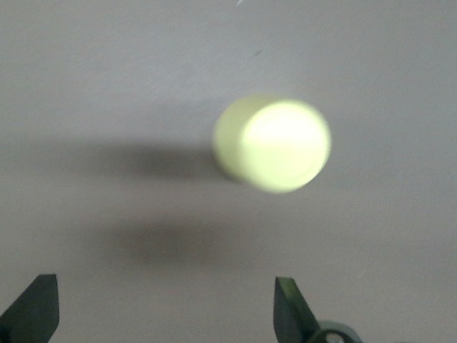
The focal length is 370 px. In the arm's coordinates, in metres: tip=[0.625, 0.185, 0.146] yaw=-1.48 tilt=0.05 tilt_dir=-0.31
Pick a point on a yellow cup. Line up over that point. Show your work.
Yellow cup: pixel (274, 143)
Where the gripper would land: (176, 210)
Offset right in the image: about 0.063 m
Offset up in the image: about 0.060 m
Image right, in the arm's axes = (cos(yaw), sin(yaw)) = (cos(-1.48), sin(-1.48)) = (0.091, -0.996)
Image up, in the arm's axes = (-sin(yaw), cos(yaw)) = (0.996, 0.091)
Move = offset right * image right + offset up * image up = 0.063 * (0.091, -0.996) + 0.060 * (0.996, 0.091) = (0.065, -0.057) m
Goal = tip + move = (0.625, 0.185) + (0.065, -0.057) = (0.690, 0.128) m
Distance to move = sqrt(0.065^2 + (-0.057)^2) = 0.086 m
Lined up before the move (within 0.02 m)? 0.086 >= 0.02, so no
